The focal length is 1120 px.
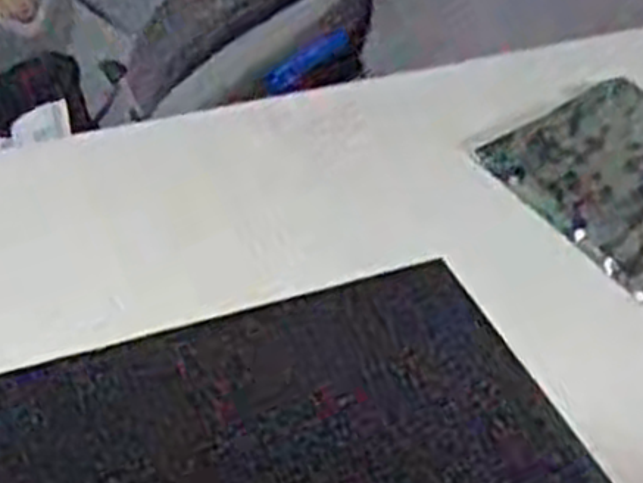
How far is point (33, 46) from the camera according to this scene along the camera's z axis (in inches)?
55.43

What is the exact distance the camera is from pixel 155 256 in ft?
2.390

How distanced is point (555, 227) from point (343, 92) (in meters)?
0.144

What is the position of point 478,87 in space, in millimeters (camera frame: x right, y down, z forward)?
(94, -94, 718)

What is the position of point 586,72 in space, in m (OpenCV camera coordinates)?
(0.159, -0.103, 0.730)

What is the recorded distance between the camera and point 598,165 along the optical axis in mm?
671

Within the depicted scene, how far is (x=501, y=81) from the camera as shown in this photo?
723 mm

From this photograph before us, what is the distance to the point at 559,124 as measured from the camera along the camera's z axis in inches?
27.06

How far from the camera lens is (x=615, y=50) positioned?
0.735 m

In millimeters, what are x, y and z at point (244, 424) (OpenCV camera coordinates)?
(-32, 74, 455)

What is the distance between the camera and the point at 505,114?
70.3cm

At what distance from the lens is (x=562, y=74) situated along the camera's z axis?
28.69 inches

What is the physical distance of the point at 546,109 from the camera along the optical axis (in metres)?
0.705
